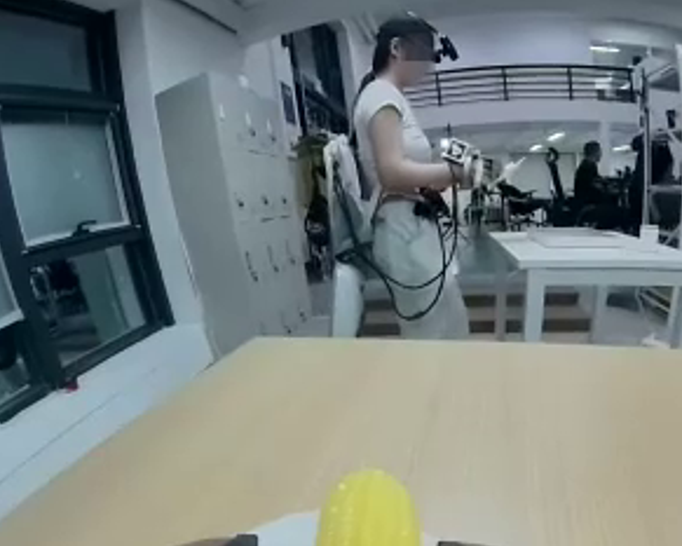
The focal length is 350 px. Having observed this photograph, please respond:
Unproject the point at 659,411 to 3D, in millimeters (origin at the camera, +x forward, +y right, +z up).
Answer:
(230, 284, -106)

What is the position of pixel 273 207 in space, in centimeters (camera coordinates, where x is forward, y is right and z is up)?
(243.4, -46.0, 45.4)

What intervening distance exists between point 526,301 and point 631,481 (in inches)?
31.69

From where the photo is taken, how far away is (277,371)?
412mm

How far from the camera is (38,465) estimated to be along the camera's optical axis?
1.037 metres

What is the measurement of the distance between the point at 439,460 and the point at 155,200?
7.595ft

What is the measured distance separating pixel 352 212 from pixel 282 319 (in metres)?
1.405

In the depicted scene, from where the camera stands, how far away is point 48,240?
61.62 inches

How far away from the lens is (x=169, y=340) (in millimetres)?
2077

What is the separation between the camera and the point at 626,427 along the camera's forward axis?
8.66 inches

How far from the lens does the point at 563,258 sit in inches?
33.35

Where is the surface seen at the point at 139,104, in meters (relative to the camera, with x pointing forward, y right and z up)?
(1.983, -1.207, 1.075)

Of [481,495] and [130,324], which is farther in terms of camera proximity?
[130,324]

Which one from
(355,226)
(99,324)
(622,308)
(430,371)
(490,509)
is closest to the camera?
(490,509)

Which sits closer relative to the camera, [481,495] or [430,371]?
[481,495]

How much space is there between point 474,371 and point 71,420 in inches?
68.16

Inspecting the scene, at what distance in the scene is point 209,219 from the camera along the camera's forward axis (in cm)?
204.1

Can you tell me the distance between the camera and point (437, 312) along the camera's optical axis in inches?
44.94

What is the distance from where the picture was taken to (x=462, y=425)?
26.1cm

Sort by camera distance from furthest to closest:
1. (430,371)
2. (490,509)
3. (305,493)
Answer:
(430,371) → (305,493) → (490,509)

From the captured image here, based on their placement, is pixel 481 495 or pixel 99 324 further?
pixel 99 324

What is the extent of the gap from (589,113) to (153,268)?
6.459 m

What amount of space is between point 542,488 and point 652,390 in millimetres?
194
